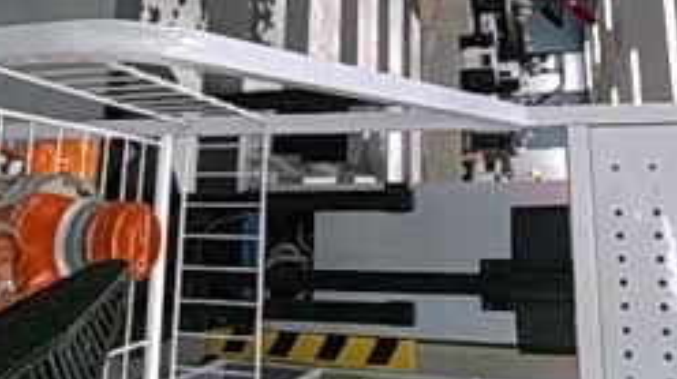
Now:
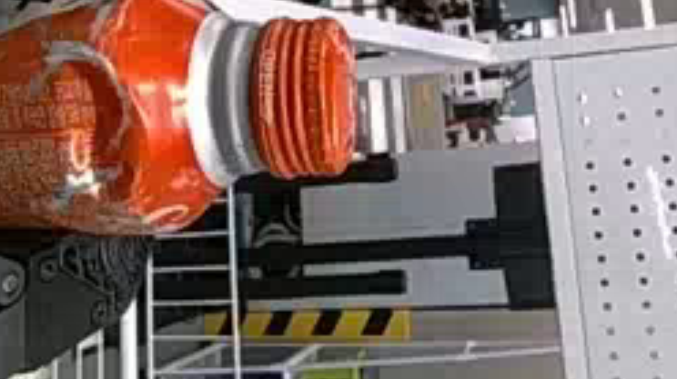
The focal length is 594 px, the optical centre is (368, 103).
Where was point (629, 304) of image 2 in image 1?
out of view
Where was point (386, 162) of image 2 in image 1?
[403, 192]
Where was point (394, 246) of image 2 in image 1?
[405, 279]
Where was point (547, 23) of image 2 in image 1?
[571, 57]
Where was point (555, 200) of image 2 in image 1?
[583, 268]
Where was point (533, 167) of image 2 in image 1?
[552, 210]
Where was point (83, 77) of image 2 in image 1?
moved
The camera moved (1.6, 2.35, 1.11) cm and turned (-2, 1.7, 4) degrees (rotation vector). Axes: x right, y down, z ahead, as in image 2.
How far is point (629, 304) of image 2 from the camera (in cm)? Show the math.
Match in image 1: out of view, so can't triangulate
Estimated depth: about 39.5 cm
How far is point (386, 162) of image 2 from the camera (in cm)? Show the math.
Match in image 1: (403, 192)
Lens distortion: small
With the camera's turn undone = (403, 192) rotated by (2, -1.7, -4) degrees = (391, 169)
Disparity in y = 169 - 162 = 7 px, too small to triangulate
Estimated depth: about 165.9 cm
